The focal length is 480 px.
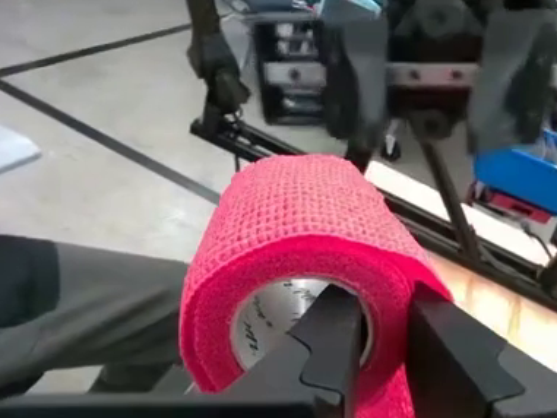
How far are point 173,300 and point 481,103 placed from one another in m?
0.683

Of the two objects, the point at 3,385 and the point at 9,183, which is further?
the point at 9,183

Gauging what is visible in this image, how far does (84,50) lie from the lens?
284.8cm

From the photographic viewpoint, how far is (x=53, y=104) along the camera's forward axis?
2371mm

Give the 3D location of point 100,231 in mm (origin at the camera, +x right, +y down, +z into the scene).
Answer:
(-638, 83, 1806)

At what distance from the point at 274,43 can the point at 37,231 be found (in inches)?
68.08

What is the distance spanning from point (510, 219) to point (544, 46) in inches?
82.41

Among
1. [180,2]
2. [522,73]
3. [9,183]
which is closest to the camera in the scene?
[522,73]

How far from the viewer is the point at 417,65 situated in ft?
0.715

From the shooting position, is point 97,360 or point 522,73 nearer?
point 522,73

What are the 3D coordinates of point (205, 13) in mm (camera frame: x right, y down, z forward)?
(-99, -273, 680)

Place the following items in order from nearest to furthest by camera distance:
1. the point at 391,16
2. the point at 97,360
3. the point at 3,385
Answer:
the point at 391,16
the point at 3,385
the point at 97,360

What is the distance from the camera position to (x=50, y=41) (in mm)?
2838

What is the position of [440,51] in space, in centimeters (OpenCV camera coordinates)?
(7.6, -7.4, 21.4)

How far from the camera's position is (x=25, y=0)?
3181 mm

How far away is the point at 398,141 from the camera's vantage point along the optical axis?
2.724 metres

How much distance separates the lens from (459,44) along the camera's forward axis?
211 millimetres

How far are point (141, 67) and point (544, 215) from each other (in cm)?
231.3

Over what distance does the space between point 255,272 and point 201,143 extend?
7.706 feet

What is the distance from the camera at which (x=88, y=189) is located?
1.968m

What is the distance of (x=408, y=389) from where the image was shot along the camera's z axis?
0.100m

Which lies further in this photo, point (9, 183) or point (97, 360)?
point (9, 183)
